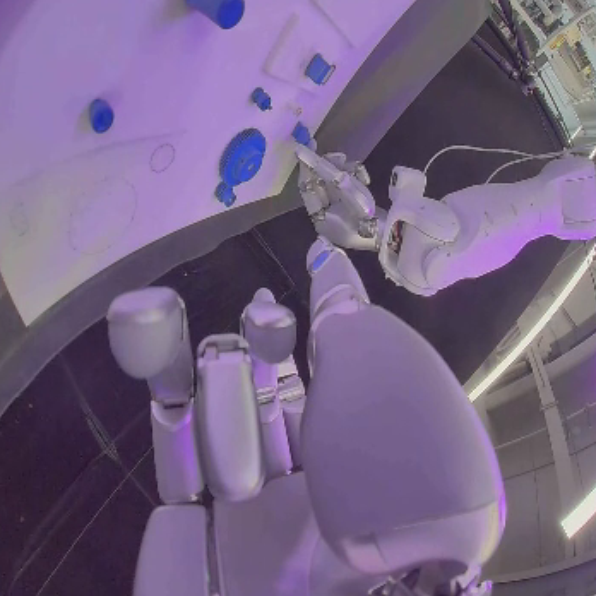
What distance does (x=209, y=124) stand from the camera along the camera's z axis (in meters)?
0.187

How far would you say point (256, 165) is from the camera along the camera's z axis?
0.261 meters

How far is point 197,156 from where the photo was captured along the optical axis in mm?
205

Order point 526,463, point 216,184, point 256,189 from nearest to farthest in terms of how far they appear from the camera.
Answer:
point 216,184 < point 256,189 < point 526,463

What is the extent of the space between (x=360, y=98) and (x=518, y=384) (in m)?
2.868

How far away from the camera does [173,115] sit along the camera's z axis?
14.7 cm

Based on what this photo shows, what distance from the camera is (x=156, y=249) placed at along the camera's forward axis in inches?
9.81

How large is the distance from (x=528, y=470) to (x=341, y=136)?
313.8 cm

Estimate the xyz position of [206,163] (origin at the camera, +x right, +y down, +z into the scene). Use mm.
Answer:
(-97, -113, 222)

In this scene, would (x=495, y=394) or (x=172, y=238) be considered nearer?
(x=172, y=238)

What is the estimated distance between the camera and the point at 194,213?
0.873ft

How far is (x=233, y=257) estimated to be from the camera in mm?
868

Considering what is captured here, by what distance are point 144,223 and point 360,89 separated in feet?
1.152

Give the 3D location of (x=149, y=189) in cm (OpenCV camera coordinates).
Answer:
(-13.5, -8.0, 18.2)

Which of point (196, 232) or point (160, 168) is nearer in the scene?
point (160, 168)

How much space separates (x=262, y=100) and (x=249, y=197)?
16.1 centimetres

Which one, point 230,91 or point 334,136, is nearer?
point 230,91

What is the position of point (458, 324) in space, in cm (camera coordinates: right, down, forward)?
(81.6, 9.3, 99.4)

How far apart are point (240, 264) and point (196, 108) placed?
0.731 m

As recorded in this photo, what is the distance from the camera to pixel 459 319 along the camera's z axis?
3.238 feet

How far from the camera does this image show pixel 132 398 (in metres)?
0.567

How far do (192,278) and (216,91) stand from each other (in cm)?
66.6

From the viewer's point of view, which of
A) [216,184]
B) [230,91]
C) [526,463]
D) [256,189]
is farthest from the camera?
[526,463]
